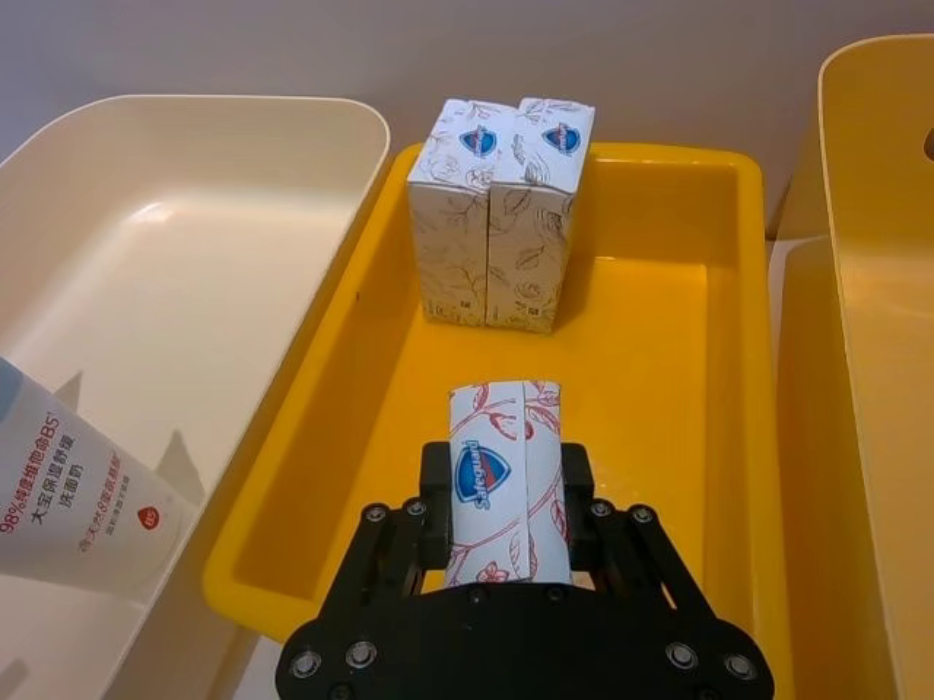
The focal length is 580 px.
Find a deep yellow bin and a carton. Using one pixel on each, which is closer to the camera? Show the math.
Deep yellow bin: pixel (657, 350), depth ≈ 29.5 cm
Carton: pixel (536, 178), depth ≈ 22.8 cm
Depths: 22.8 < 29.5
Closer: carton
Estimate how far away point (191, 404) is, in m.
0.318
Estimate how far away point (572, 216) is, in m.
0.235
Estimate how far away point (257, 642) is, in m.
0.242
